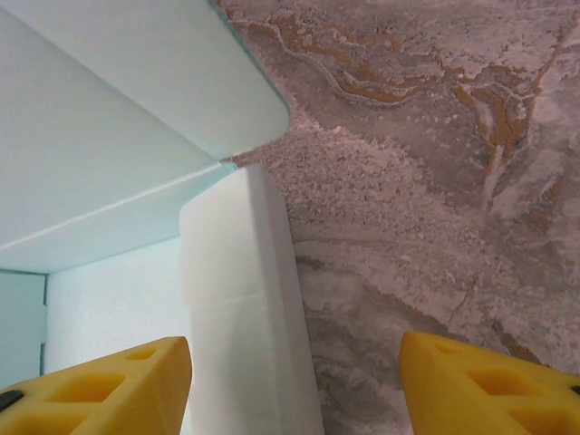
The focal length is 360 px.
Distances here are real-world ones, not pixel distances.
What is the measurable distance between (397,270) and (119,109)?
98 millimetres

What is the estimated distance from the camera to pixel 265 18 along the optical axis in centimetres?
17.5

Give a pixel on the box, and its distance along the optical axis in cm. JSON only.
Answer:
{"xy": [109, 136], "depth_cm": 8.6}

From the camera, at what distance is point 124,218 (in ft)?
0.43

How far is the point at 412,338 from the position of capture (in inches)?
3.39

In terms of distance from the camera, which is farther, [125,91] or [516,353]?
[516,353]

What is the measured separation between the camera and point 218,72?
0.238 feet

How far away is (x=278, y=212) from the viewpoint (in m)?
0.13

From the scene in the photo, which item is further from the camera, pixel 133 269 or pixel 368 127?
pixel 133 269

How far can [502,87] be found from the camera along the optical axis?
11.9cm

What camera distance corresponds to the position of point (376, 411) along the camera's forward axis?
0.386ft

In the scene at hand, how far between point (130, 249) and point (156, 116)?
107 mm

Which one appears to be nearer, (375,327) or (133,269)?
(375,327)

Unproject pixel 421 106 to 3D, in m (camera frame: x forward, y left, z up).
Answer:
(0.131, -0.048, 0.041)

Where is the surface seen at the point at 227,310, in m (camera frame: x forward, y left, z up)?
(0.105, 0.019, -0.027)

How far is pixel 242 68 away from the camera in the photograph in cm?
7.3

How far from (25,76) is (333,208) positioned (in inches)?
3.99

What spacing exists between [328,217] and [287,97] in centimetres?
6.0
